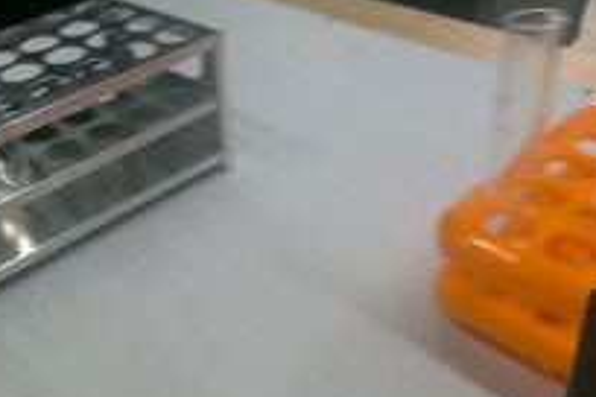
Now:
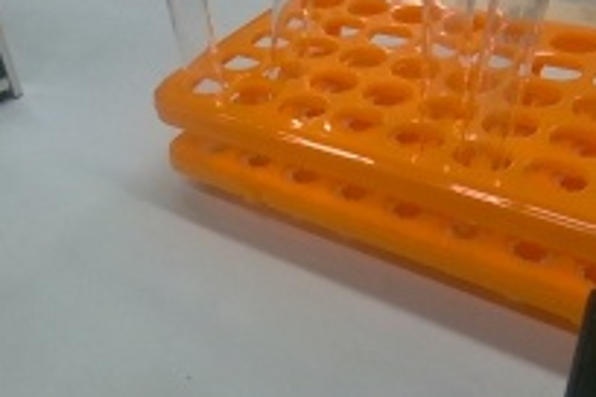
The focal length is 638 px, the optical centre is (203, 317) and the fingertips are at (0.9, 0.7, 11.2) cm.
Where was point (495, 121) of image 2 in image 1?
out of view
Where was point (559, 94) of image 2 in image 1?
out of view
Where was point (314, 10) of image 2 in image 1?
out of view
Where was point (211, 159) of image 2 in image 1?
[487, 302]
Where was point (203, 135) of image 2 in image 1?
[472, 272]
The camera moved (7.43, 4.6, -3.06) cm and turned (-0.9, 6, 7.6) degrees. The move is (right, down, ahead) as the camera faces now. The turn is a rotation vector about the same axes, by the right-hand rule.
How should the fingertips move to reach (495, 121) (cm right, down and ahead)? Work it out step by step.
Match in image 1: out of view, so can't triangulate
Depth ≈ 20.6 cm
Right of the camera = (x − centre x) × depth / focal length = (495 − 203) × 20.6 / 638 = 9.4 cm
Down from the camera = (y − centre y) × depth / focal length = (121 − 317) × 20.6 / 638 = -6.3 cm
From the fingertips = (right, down, depth) − fingertips = (9.4, -6.3, 20.6) − (0.9, 0.7, 11.2) = (8.5, -7.0, 9.4) cm
Is that point where the fingertips would close? no
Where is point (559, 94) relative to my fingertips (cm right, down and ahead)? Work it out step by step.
Match in image 1: out of view, so can't triangulate
Depth ≈ 22.3 cm
Right of the camera ≈ 12.6 cm
Down from the camera ≈ -7.9 cm
From the fingertips = (right, down, depth) − fingertips = (12.6, -7.9, 22.3) − (0.9, 0.7, 11.2) = (11.7, -8.6, 11.1) cm
Is that point where the fingertips would close? no
